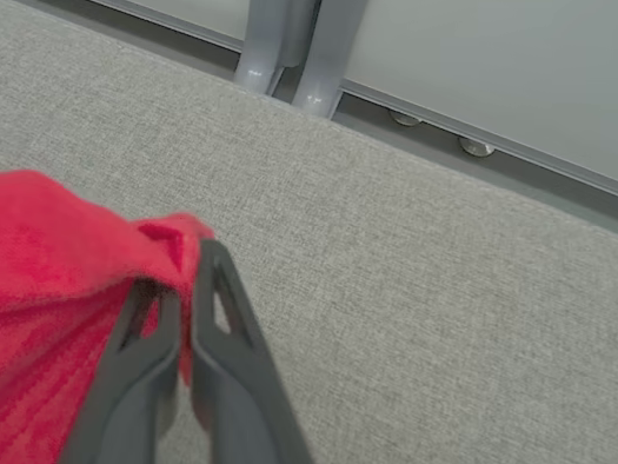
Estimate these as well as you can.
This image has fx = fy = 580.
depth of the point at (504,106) 58.3 cm.
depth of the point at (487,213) 25.1 cm.
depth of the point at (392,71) 59.2 cm.
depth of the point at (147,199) 21.8 cm.
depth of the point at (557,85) 54.3 cm.
